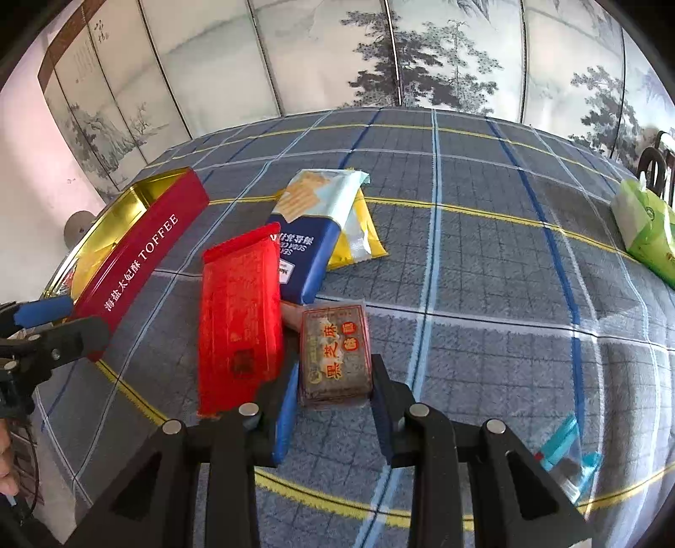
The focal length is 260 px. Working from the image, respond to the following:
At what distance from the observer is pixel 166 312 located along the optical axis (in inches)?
7.07

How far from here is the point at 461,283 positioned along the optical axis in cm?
15.0

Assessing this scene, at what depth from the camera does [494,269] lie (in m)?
0.15

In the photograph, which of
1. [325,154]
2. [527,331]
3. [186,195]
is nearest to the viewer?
[527,331]

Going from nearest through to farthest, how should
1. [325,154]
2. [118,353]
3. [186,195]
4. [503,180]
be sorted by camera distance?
[118,353]
[503,180]
[186,195]
[325,154]

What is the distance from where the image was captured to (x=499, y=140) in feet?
0.91

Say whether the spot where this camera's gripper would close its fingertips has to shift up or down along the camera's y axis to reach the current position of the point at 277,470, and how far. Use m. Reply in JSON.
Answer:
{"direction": "down", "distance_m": 0.051}

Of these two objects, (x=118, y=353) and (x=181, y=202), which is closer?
(x=118, y=353)

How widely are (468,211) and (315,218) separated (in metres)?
0.13

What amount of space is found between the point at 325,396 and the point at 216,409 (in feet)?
0.21

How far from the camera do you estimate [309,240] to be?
6.14 inches

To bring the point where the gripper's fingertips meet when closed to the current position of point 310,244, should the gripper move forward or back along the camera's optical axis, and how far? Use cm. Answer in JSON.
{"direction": "forward", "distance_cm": 2.5}

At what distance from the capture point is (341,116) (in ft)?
1.31

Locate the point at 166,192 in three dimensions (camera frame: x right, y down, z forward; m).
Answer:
(-0.171, -0.101, 0.212)

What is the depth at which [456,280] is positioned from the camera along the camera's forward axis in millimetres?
152

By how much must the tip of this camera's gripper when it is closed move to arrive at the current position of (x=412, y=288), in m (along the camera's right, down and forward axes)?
(0.048, -0.038, 0.025)

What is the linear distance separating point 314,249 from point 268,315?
4.9 cm

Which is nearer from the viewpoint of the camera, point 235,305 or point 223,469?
point 223,469

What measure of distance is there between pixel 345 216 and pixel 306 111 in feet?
3.21

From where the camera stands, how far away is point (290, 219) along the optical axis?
0.17m

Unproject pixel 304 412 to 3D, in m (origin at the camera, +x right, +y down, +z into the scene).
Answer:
(-0.014, 0.061, 0.121)

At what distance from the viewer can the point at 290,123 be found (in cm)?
42.6

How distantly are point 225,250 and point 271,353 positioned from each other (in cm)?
7.9

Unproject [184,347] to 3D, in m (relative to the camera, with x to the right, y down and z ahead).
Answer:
(-0.103, 0.039, 0.156)

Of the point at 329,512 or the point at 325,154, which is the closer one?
the point at 329,512

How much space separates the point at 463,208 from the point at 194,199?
0.911 ft

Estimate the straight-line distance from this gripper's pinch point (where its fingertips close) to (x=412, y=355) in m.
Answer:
0.04
